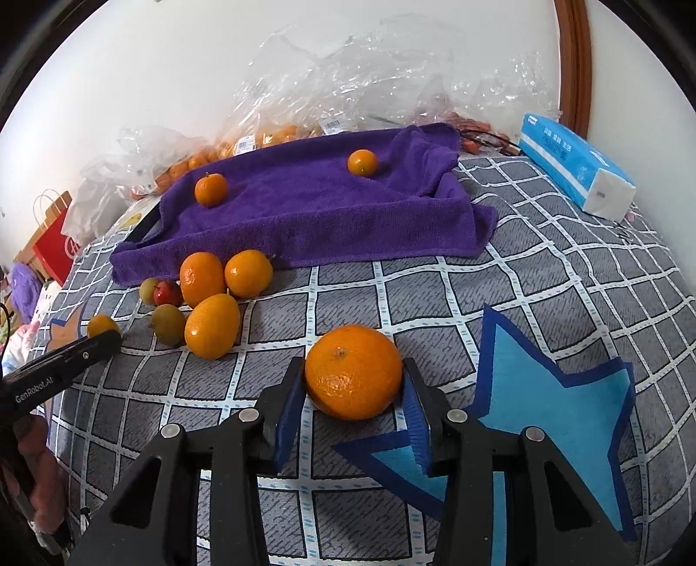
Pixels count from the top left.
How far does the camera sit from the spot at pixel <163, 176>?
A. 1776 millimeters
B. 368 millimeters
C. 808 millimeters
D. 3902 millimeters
B
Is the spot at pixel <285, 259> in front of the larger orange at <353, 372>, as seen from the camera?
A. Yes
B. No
B
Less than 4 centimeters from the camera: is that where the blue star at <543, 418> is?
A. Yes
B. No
B
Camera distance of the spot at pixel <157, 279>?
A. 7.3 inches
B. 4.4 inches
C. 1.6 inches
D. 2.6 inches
A
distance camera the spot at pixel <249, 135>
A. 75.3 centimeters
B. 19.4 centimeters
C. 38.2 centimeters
C
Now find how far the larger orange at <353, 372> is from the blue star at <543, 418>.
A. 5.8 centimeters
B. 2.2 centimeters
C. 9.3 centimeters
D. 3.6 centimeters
C
